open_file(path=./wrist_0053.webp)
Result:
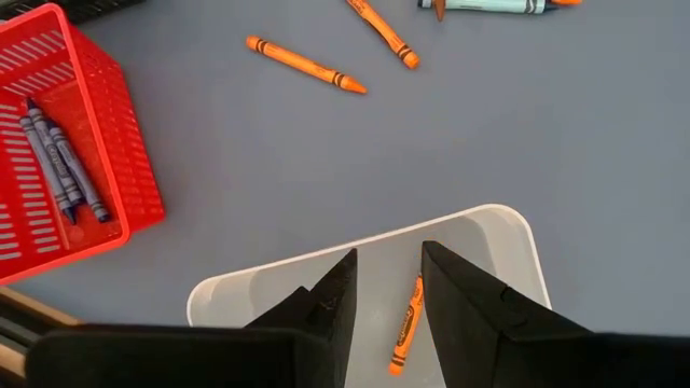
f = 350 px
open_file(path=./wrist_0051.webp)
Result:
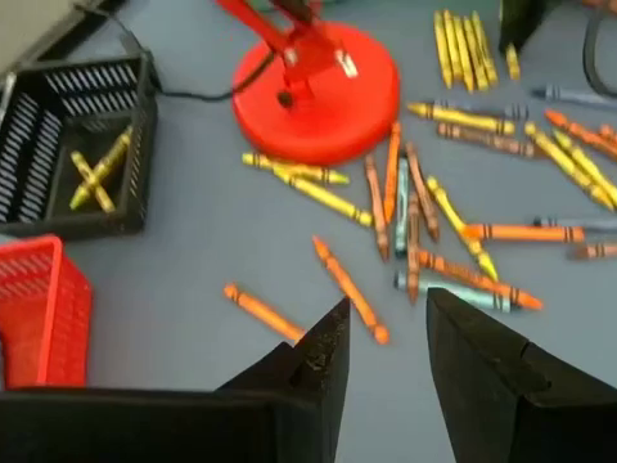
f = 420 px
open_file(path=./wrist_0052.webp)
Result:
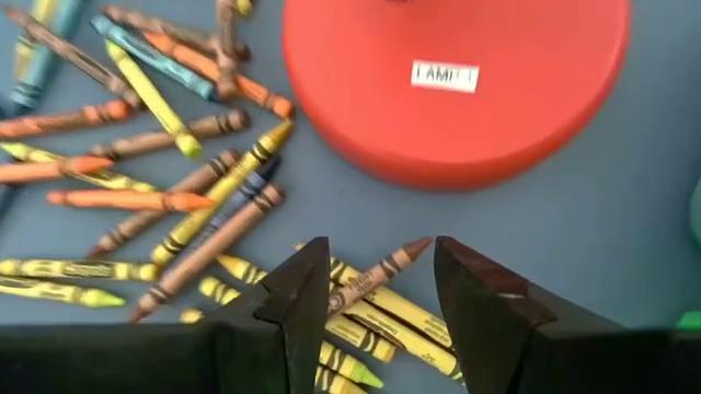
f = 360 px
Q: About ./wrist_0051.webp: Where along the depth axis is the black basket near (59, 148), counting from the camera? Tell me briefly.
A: Close to 39 cm.
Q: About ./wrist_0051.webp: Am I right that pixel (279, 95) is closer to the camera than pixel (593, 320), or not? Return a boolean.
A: False
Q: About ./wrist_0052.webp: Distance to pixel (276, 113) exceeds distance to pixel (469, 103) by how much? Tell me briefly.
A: Something like 3 cm.
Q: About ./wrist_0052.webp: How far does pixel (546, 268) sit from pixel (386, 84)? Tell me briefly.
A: 10 cm or so.
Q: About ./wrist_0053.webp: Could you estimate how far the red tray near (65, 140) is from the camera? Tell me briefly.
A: Maybe 26 cm.
